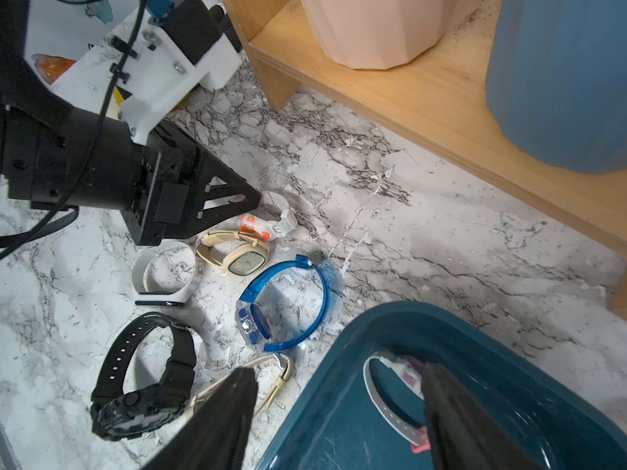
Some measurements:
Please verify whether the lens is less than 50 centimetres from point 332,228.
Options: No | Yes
Yes

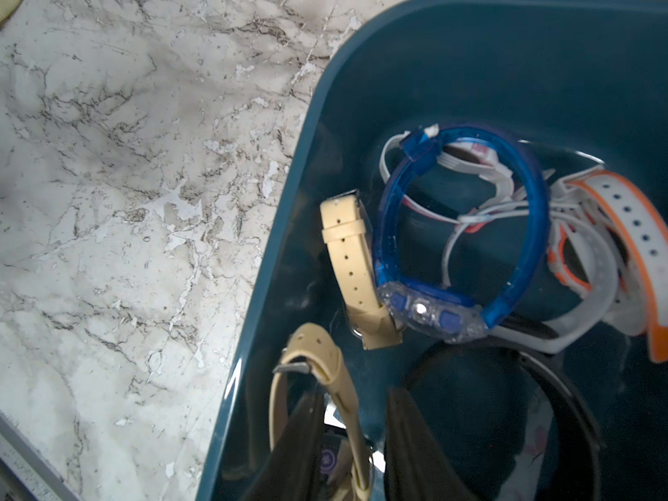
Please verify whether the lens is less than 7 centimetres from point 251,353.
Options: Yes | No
No

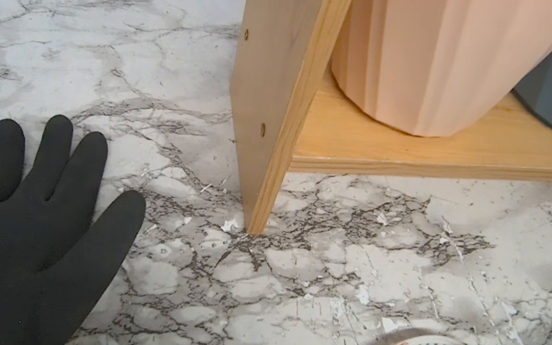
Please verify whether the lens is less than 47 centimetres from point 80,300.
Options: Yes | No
Yes

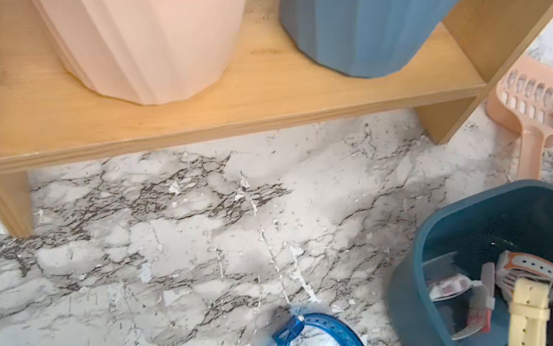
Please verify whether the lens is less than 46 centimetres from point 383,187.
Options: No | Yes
Yes

